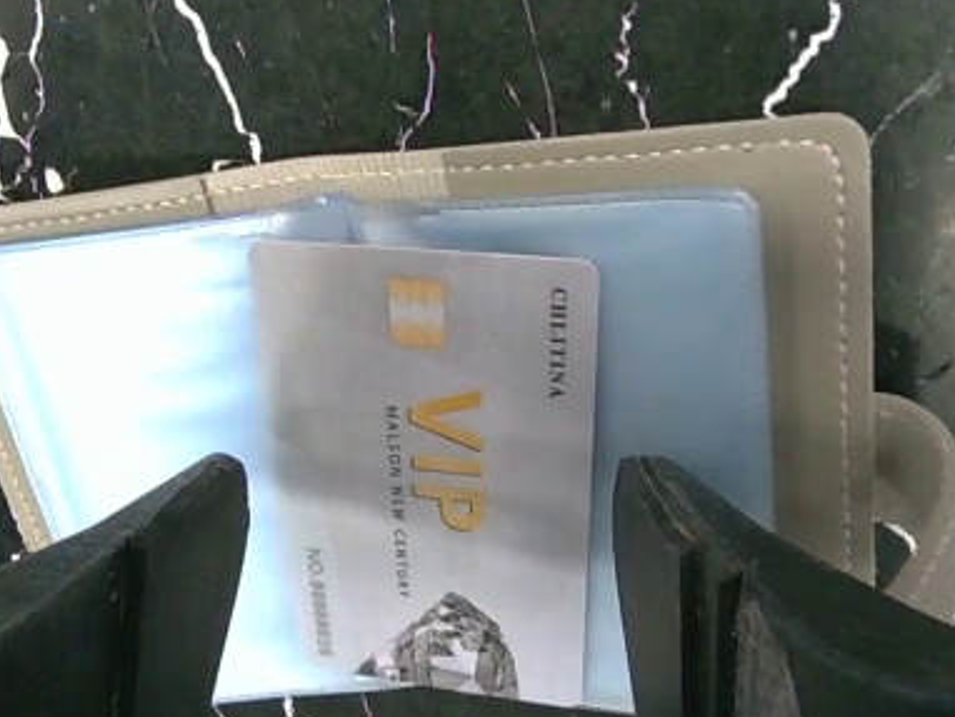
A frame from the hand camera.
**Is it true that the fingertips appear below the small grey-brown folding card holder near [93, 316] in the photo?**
Yes.

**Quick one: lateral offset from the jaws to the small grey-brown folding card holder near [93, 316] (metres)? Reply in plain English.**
For the small grey-brown folding card holder: 0.057 m to the left.

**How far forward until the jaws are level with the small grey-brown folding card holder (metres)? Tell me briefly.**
Approx. 0.030 m.

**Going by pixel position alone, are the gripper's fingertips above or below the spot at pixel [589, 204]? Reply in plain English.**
The gripper's fingertips appear below the spot at pixel [589, 204] in the shot.

